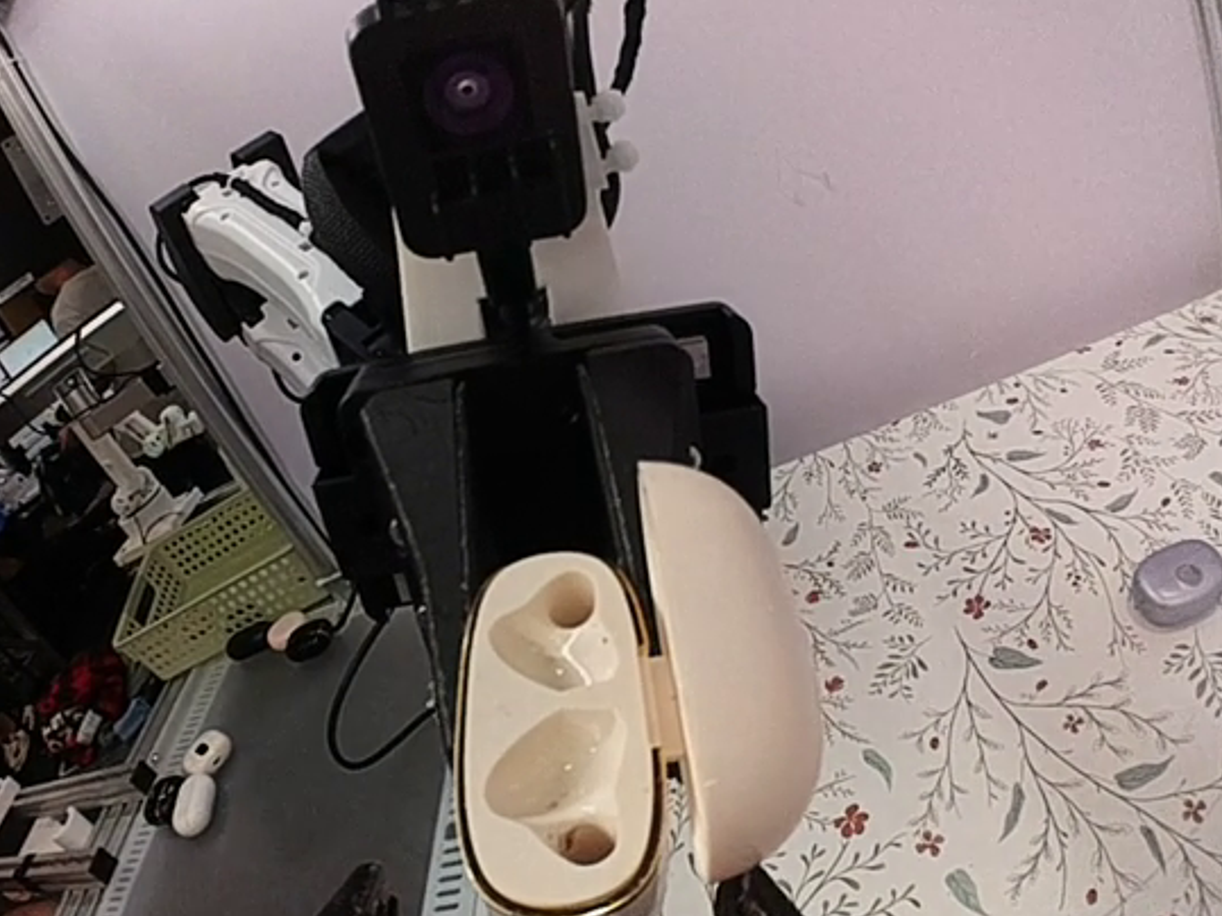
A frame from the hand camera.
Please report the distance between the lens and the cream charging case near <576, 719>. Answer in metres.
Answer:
0.083
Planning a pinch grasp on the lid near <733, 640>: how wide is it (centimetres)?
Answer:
1.4
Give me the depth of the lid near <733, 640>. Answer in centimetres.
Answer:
7.3
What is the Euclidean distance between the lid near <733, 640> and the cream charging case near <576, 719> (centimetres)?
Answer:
2.1
